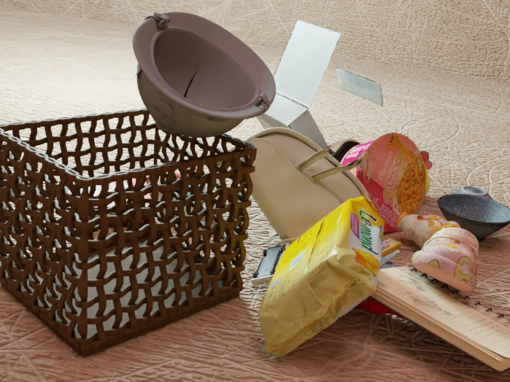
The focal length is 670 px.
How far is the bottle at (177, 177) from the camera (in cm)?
124.4
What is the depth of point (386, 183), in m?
1.17
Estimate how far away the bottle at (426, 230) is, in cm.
113.2
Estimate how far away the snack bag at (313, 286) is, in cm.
86.1
